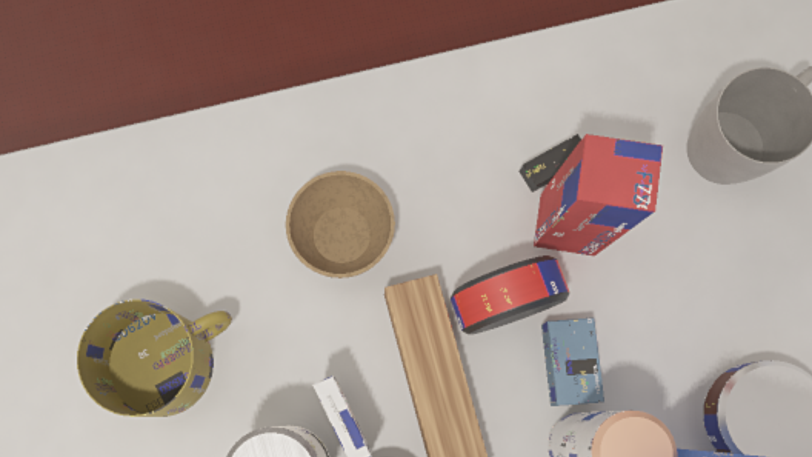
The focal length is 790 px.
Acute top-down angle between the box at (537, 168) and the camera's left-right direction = 30 degrees
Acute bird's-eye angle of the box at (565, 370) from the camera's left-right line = 85 degrees
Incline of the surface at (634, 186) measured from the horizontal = 0 degrees
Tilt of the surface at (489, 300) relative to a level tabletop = 32 degrees
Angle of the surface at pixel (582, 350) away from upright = 90 degrees
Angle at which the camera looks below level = 76 degrees
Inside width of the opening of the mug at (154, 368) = 8.3 centimetres
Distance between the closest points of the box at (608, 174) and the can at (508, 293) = 1.8 centimetres
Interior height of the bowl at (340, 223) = 3.7 centimetres
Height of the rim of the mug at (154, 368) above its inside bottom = 7.0 centimetres
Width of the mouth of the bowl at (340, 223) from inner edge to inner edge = 7.9 centimetres
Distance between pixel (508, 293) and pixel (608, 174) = 10.5 centimetres
